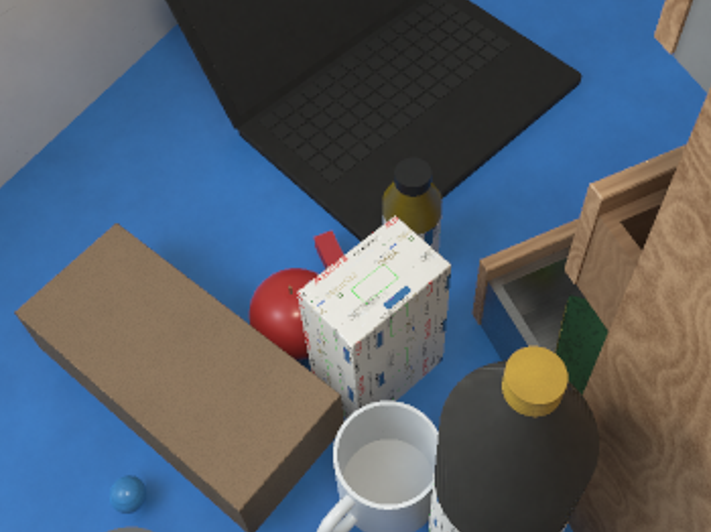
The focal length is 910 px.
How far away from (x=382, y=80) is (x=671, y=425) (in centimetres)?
55.5

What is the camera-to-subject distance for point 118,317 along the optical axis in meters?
0.74

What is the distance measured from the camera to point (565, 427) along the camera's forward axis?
0.47m

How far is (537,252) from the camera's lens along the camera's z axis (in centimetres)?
72.4

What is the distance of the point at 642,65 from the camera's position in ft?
3.13

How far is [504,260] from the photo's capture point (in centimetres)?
71.6

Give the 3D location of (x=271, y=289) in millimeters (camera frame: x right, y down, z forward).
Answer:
(-69, 19, 752)

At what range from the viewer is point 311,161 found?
0.89 meters

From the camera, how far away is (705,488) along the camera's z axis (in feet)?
1.54

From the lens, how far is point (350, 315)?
0.63 meters

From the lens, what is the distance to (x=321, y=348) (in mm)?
687

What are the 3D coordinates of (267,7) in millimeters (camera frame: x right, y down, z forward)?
(-89, -261, 896)

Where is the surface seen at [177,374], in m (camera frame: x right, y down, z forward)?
(-0.139, 0.084, 0.718)
